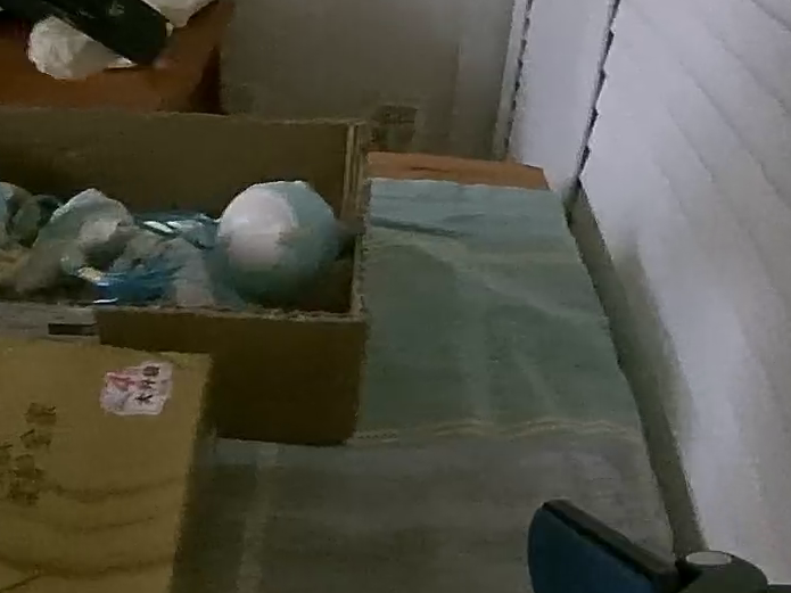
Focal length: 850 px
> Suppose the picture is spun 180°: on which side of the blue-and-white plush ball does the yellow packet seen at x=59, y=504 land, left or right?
Right
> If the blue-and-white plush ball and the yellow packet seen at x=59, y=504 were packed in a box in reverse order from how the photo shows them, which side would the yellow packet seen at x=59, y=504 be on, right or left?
Right
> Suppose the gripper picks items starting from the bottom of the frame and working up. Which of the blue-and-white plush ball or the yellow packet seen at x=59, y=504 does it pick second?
The blue-and-white plush ball
